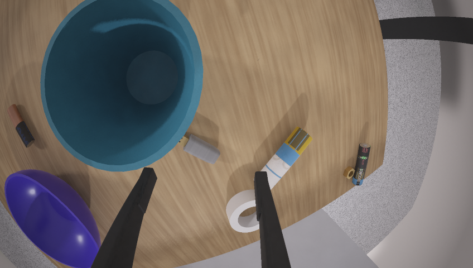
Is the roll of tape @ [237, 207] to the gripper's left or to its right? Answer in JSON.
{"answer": "right"}
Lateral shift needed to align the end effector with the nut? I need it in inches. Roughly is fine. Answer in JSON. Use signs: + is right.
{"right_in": 7}
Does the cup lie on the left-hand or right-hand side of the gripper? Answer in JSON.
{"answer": "left"}
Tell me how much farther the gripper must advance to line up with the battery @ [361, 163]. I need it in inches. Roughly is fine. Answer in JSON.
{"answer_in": 3}
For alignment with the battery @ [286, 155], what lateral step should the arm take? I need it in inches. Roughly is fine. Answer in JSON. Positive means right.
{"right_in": 3}
